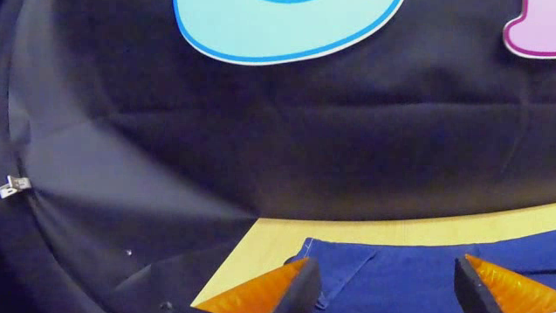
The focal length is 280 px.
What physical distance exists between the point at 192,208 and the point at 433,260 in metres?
0.425

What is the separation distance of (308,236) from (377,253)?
0.424 feet

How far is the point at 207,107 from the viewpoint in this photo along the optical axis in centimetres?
37.1

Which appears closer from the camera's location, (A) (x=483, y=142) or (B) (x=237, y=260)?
(A) (x=483, y=142)

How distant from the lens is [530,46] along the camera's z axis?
0.613 feet

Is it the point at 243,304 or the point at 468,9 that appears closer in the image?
the point at 243,304

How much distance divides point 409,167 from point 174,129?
0.357 meters

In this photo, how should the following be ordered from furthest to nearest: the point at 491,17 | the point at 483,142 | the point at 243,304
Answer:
the point at 483,142
the point at 491,17
the point at 243,304

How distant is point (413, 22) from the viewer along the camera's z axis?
0.742 feet

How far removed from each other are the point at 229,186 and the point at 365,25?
354 mm

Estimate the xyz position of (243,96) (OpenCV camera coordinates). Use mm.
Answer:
(-46, -82, 343)

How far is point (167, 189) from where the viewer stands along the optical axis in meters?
0.496

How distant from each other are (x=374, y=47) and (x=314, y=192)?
0.266 meters

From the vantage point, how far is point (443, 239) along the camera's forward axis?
0.364 meters

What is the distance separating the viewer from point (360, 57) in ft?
0.874

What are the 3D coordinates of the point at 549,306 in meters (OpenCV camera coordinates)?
(0.087, 0.069, 0.051)

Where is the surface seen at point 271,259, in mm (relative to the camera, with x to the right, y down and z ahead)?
(-24, 192, 446)

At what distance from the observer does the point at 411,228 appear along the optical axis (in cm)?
41.1

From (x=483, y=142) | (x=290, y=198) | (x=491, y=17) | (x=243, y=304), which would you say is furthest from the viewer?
(x=290, y=198)

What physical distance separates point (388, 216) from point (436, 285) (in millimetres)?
162

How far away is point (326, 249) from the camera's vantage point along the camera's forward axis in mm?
421

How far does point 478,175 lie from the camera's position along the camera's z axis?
31.9cm

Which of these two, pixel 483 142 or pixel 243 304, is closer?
pixel 243 304
